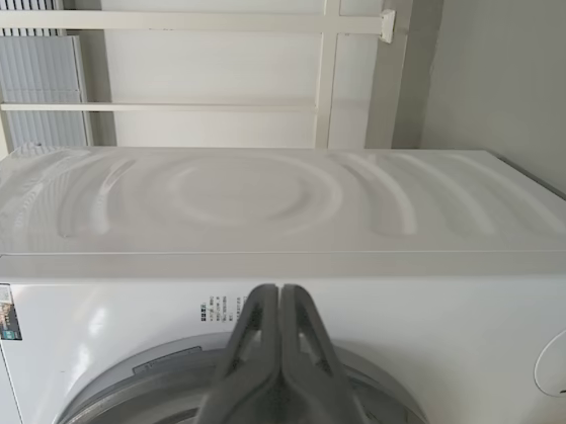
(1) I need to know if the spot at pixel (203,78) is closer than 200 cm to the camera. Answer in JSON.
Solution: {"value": true}
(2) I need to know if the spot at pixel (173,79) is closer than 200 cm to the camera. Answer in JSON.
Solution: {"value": true}
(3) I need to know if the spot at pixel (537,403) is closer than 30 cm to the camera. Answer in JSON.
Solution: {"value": false}
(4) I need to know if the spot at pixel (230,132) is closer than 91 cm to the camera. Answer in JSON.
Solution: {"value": false}
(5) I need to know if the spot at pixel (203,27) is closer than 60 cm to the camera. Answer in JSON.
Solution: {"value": false}
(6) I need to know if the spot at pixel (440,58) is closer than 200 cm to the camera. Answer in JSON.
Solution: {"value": true}
